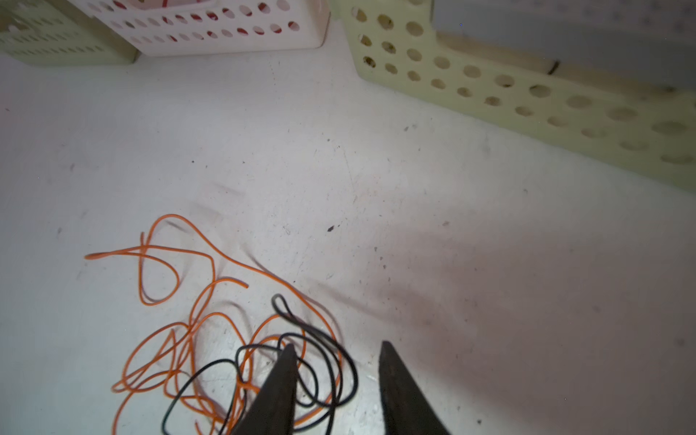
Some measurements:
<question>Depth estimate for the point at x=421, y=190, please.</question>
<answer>0.150 m</answer>
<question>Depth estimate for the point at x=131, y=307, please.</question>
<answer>0.199 m</answer>
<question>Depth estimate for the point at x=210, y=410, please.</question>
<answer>0.164 m</answer>
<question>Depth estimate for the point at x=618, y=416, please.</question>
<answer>0.109 m</answer>
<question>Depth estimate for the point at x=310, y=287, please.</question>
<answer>0.160 m</answer>
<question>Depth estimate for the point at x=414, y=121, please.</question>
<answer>0.159 m</answer>
